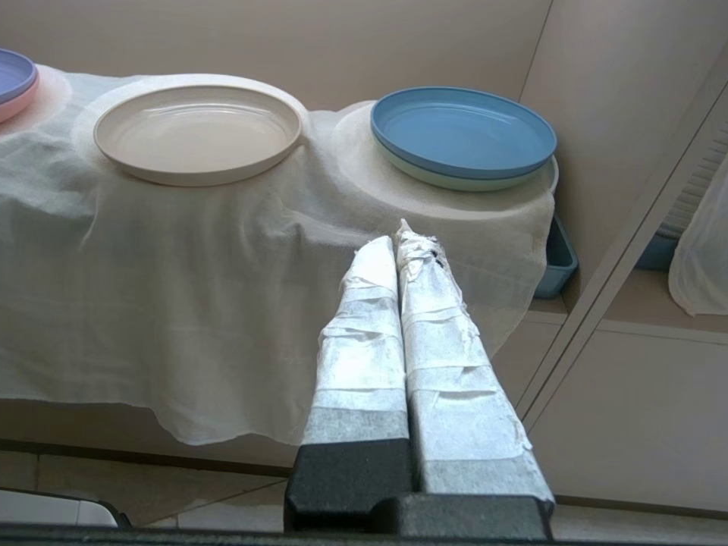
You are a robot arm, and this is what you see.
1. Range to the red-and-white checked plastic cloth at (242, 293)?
no red-and-white checked plastic cloth visible
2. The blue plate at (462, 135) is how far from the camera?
21.1 in
